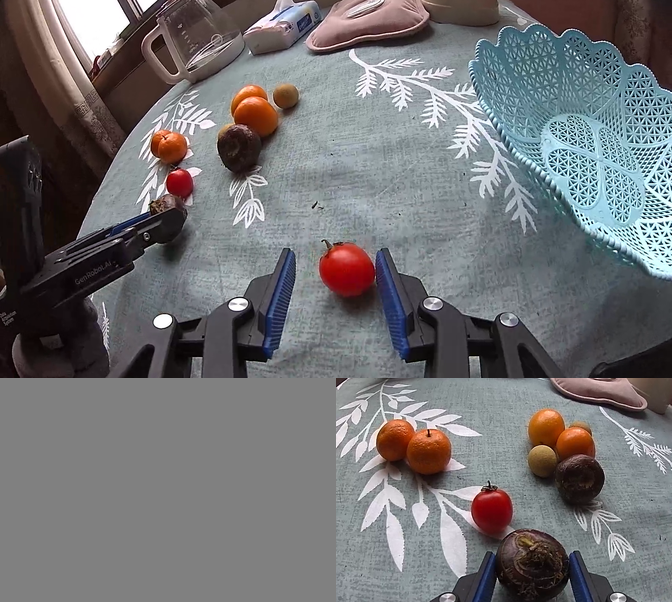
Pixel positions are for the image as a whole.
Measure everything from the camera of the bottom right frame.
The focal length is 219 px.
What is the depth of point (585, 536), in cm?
16.4
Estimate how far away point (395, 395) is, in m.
0.24
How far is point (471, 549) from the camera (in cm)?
14.0
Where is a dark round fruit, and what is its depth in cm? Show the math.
Location: (532, 564)
Opposite edges: (506, 589), (558, 541)
Apparent size = √((558 − 506)² + (589 − 541)²) = 71 px
Actual size ≈ 3.8 cm
Depth = focal length × actual size ÷ apparent size = 219 × 3.8 ÷ 71 = 11.7 cm
